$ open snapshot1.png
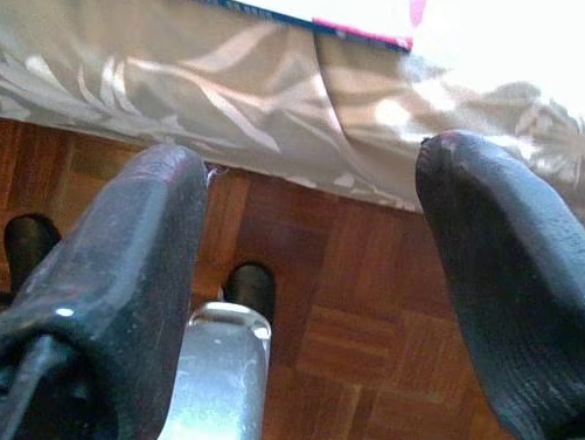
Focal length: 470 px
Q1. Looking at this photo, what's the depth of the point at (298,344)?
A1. 695 mm

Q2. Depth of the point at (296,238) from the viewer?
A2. 679 mm

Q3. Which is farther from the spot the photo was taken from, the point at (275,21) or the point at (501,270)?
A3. the point at (275,21)

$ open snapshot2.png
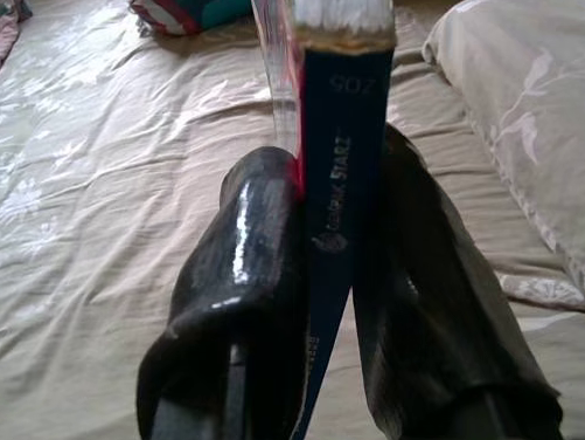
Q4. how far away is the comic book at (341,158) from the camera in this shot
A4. 65 mm

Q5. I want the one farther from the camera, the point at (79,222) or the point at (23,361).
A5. the point at (79,222)

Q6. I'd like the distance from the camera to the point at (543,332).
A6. 399 mm

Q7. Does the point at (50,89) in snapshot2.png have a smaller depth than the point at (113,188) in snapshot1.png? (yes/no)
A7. no

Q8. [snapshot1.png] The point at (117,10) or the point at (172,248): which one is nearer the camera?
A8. the point at (172,248)

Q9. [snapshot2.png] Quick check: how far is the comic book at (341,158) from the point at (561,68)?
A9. 516 mm

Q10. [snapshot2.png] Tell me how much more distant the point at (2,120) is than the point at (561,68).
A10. 389 mm

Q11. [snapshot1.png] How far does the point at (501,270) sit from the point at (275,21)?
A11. 208 mm

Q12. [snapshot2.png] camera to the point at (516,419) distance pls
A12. 65 mm

